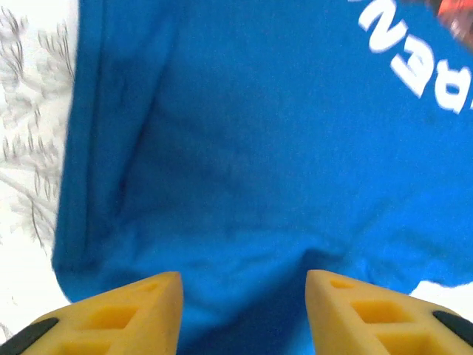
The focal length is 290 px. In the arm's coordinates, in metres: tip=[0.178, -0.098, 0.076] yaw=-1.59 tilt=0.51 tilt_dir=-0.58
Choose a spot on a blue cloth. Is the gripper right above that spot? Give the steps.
Blue cloth: pixel (259, 142)
Going straight down, the gripper lands at: (210, 239)
Gap right in the picture ≈ 0.028 m
Gap up in the picture ≈ 0.052 m
Picture right, in the arm's axes = (cos(yaw), sin(yaw)) = (cos(-1.59), sin(-1.59)) = (-0.019, -1.000)
Picture up, in the arm's axes = (-sin(yaw), cos(yaw)) = (1.000, -0.019)
Move = gap right · picture right + gap up · picture up = 0.028 · (-0.019, -1.000) + 0.052 · (1.000, -0.019) = (0.051, -0.029) m
Target = tip + move = (0.178, -0.098) + (0.051, -0.029) = (0.229, -0.127) m
Length of the move = √(0.051² + (-0.029)²) = 0.059 m
Lined up (within 0.02 m)? 0.059 ≥ 0.02, so no
